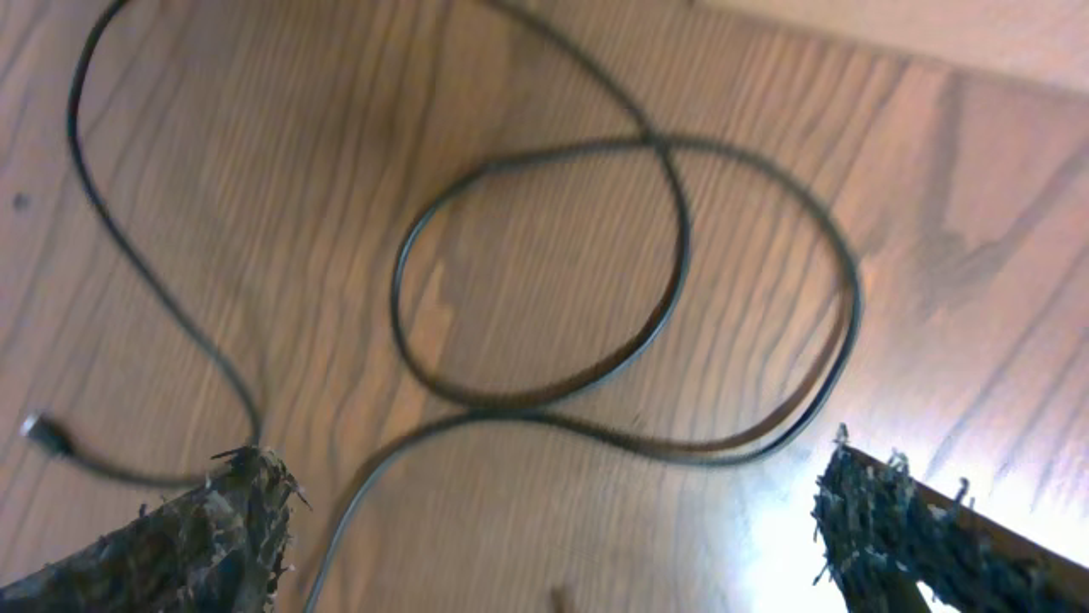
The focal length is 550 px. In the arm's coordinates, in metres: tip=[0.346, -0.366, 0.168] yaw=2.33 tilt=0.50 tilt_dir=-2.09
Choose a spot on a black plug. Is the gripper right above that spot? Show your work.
Black plug: at (39, 428)
Where the gripper would land: (597, 394)
Error right in the picture ≈ -0.322 m
Error up in the picture ≈ -0.029 m
Picture right, in the arm's axes = (cos(yaw), sin(yaw)) = (cos(2.33), sin(2.33)) = (-0.688, 0.725)
Picture up, in the arm's axes = (-sin(yaw), cos(yaw)) = (-0.725, -0.688)
Move = error right × picture right + error up × picture up = -0.322 × (-0.688, 0.725) + (-0.029) × (-0.725, -0.688) = (0.243, -0.213) m
Goal = tip + move = (0.346, -0.366) + (0.243, -0.213) = (0.589, -0.579) m
Length of the move = √(0.243² + (-0.213)²) = 0.323 m
Lined up (within 0.02 m)? 0.323 ≥ 0.02, so no
